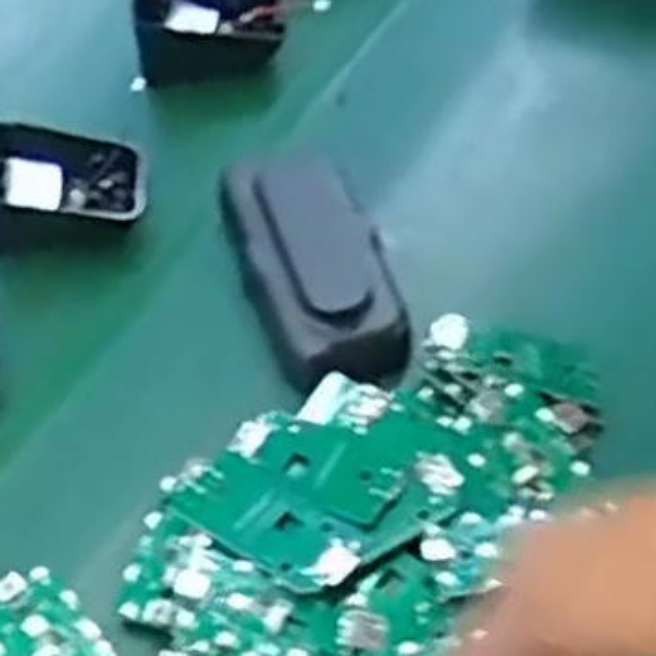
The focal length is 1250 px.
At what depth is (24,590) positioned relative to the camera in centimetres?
40.4

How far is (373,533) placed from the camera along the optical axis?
1.323ft

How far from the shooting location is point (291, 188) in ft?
1.600

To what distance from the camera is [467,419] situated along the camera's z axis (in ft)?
1.417

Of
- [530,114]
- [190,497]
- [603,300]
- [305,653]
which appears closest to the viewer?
[305,653]

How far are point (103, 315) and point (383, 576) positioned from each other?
0.185 meters

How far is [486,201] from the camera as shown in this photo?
0.705 metres

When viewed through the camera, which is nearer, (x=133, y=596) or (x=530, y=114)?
(x=133, y=596)

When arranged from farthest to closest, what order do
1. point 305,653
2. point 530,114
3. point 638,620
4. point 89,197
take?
point 530,114 > point 89,197 > point 305,653 > point 638,620

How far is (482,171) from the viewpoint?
0.689m

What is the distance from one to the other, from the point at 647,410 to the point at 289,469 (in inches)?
16.37

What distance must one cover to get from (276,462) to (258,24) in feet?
0.750

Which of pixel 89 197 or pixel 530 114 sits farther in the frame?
pixel 530 114

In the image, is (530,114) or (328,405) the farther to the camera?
(530,114)

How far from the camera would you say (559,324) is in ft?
2.499

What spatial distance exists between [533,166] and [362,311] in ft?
0.841

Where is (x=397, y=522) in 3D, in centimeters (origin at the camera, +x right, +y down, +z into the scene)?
(2.3, 6.4, 40.5)

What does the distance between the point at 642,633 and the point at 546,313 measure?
1.684 feet

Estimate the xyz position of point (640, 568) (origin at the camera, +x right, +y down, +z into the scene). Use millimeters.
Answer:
(65, 50, 258)

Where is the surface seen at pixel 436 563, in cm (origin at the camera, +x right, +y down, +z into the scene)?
(3.5, 7.5, 39.4)

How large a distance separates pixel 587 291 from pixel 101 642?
1.401ft

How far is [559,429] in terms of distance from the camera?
16.95 inches

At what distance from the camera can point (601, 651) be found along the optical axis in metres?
0.259
